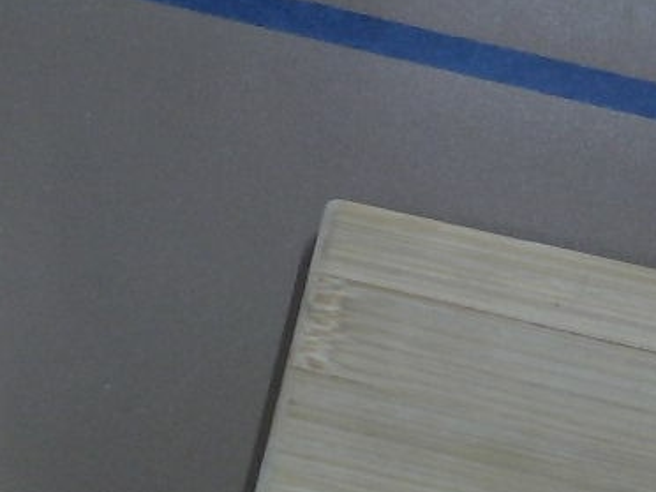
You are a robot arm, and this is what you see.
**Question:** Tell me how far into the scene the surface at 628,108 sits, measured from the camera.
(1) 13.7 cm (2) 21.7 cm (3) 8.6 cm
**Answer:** (2)

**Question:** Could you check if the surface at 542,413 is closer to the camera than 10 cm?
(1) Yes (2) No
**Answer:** (2)

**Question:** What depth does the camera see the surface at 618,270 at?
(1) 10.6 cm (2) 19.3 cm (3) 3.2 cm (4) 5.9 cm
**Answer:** (2)

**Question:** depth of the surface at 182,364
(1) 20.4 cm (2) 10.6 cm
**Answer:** (1)

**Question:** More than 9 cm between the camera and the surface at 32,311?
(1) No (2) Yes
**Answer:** (2)

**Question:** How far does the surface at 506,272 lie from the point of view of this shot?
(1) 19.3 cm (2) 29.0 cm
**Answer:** (1)

